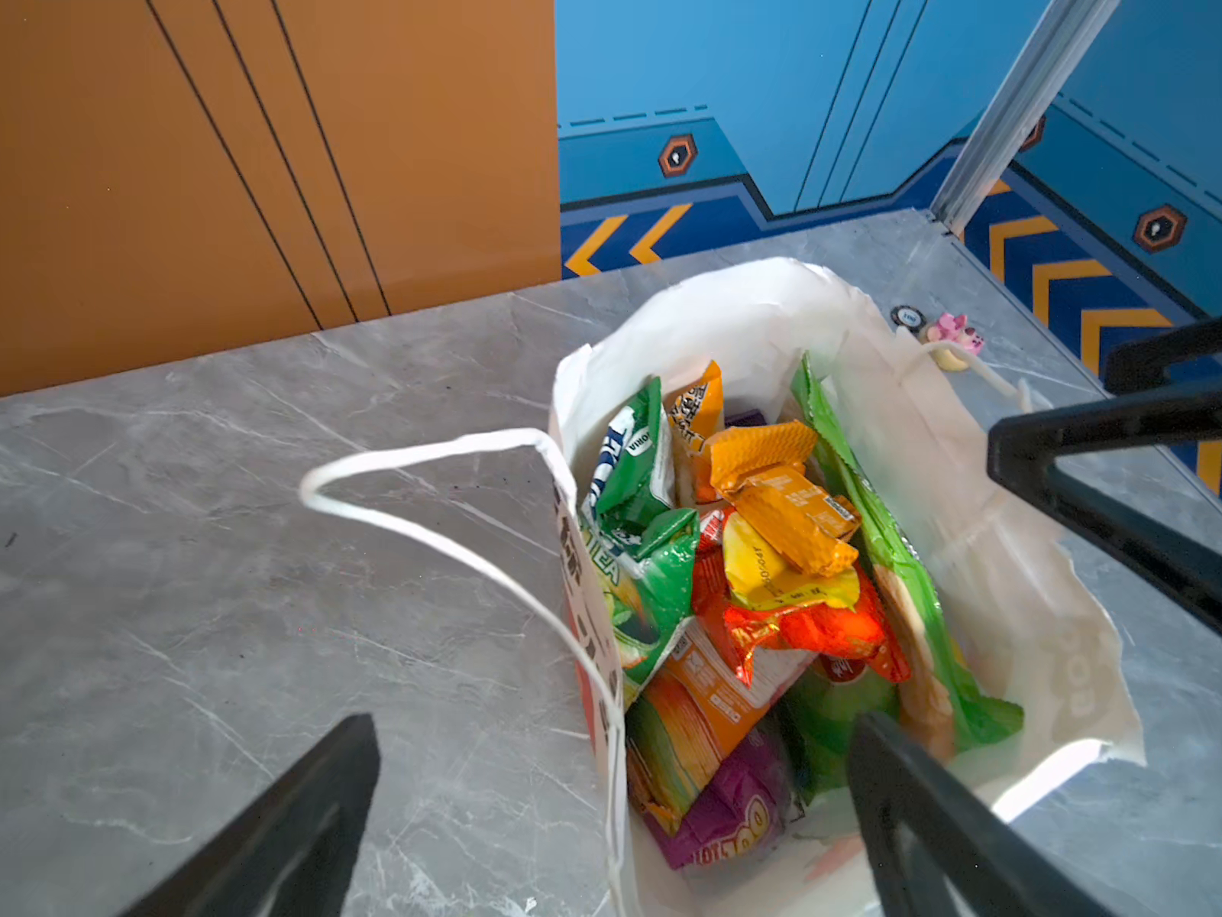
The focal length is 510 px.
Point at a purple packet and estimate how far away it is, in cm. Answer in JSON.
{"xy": [737, 816], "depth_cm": 24.8}
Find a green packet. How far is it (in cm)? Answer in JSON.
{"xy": [641, 536], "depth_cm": 21.3}
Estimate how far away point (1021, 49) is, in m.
0.615
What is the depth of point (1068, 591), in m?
0.171
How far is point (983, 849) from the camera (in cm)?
6.3
